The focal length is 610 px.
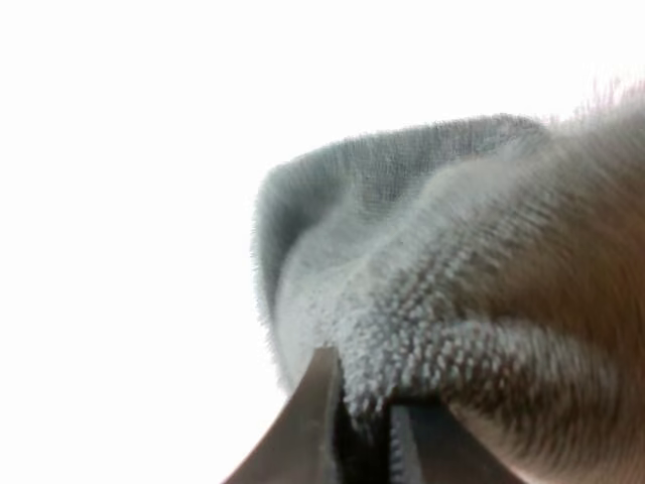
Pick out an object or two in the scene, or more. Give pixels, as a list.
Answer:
- towel (454,301)

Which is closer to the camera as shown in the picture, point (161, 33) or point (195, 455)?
point (195, 455)

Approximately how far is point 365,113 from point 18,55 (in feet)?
0.792

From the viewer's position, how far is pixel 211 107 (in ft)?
1.116

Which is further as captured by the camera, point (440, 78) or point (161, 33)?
point (161, 33)

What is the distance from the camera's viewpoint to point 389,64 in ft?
1.027

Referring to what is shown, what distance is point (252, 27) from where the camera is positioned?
0.345 metres

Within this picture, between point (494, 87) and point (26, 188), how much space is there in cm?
27.0

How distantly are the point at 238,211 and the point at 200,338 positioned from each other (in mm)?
67

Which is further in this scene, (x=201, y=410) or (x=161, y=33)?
(x=161, y=33)

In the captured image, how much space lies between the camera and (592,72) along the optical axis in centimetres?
28.0

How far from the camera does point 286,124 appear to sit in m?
0.322

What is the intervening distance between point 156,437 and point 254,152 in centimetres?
15.1

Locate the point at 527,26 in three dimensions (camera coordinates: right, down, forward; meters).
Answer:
(0.094, -0.107, 0.294)

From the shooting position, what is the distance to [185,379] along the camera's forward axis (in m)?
0.303

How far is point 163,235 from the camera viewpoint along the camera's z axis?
32.8 cm

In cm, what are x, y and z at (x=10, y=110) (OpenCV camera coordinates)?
(-19.9, -8.8, 38.6)

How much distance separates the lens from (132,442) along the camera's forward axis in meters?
0.303
